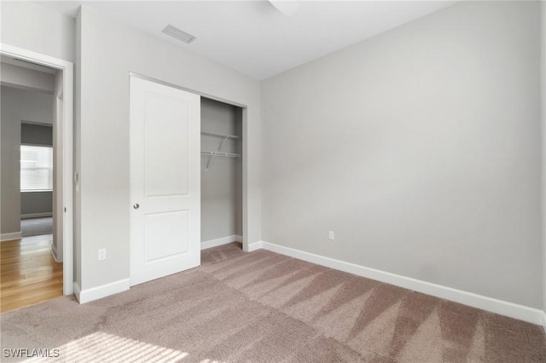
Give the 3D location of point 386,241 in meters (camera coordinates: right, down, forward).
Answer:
(1.30, 0.69, 2.74)

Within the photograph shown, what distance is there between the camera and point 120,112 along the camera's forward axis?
2.58m

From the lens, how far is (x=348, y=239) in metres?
3.06

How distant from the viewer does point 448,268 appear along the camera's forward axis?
2.35 m

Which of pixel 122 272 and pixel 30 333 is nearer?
pixel 30 333

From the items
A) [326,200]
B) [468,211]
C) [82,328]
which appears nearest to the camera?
[82,328]

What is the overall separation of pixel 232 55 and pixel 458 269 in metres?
3.63

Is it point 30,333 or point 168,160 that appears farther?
point 168,160

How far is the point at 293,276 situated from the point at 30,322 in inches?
96.0

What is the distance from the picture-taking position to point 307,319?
2021 millimetres

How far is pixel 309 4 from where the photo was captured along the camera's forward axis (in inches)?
92.2

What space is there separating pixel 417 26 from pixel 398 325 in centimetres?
290

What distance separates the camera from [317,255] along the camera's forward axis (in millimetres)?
3369

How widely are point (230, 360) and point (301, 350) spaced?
480 mm

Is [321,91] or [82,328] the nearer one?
[82,328]

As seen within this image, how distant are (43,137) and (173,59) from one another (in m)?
7.02

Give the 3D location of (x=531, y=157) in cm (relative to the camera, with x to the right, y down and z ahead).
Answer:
(211, -20, 196)

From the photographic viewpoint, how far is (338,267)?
3.13 m

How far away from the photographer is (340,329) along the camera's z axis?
1879 mm

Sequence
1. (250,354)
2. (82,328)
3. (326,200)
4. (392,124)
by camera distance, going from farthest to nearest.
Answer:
(326,200) → (392,124) → (82,328) → (250,354)

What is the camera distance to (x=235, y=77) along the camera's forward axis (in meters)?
3.75

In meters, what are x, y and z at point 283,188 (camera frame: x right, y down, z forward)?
(0.17, 0.12, 3.80)

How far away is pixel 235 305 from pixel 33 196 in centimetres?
854
